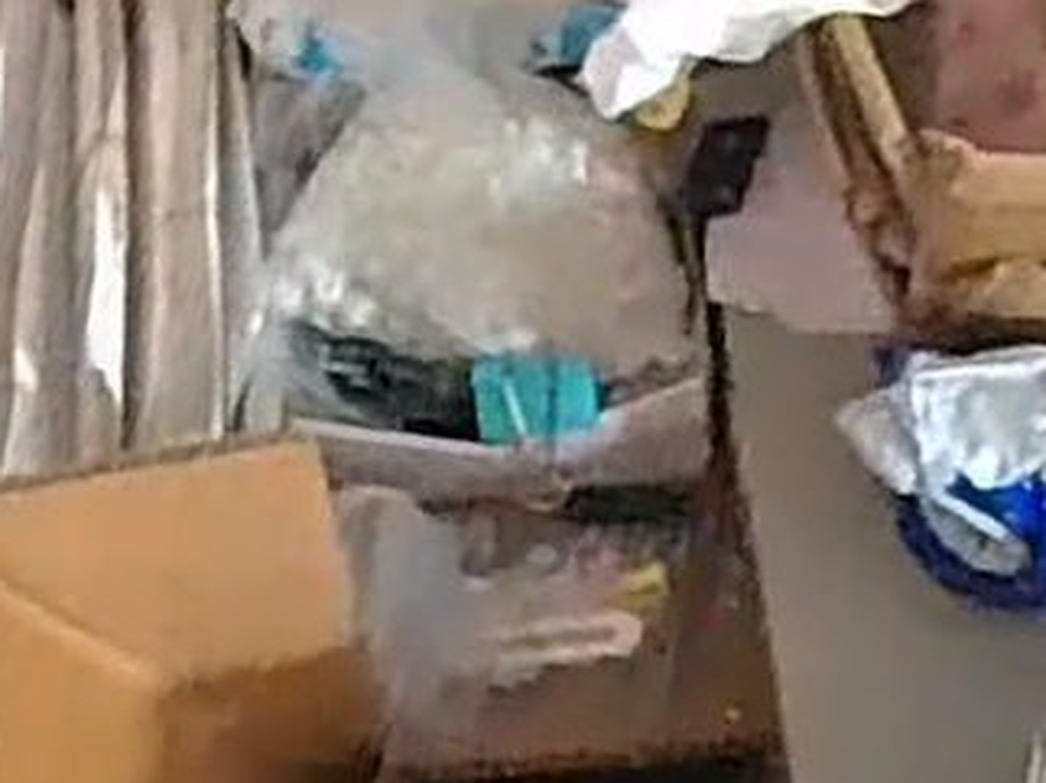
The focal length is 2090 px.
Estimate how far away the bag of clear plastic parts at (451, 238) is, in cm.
74.8
